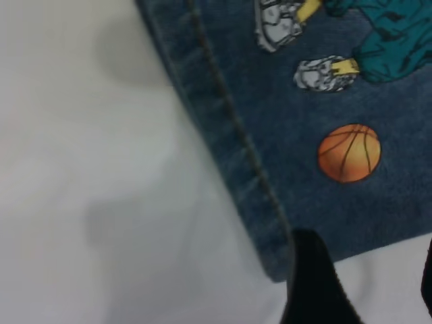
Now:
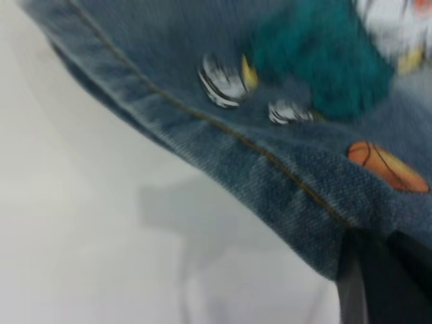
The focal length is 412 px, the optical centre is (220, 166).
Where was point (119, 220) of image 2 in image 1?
[89, 204]
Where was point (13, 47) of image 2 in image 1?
out of view
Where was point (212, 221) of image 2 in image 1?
[199, 230]
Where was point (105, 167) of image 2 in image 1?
[91, 137]
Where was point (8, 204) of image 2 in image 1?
out of view
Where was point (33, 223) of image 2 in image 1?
out of view
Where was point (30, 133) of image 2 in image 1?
[5, 69]
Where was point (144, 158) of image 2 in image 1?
[142, 139]
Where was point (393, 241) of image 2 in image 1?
on the gripper
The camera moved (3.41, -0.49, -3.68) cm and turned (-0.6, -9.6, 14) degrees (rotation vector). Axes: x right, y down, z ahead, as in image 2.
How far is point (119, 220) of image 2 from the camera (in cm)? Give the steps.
Match in image 1: (89, 204)
Lens distortion: small
Corrected for the turn = (89, 204) rotated by (0.6, 9.6, -14) degrees = (173, 220)
Disparity in x = 173 - 119 = 54 px
Pixels from centre = 173 - 220 = -47 px
Depth = (focal length * move right - pixels from centre * move ahead) / disparity = (412 * 3.41 - (-47) * (-3.68)) / 54 = (1404.92 - 172.96) / 54 = 1231.96 / 54 = 22.8 cm
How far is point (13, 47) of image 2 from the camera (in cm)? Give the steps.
Match in image 1: out of view, so can't triangulate
Depth ≈ 20.1 cm
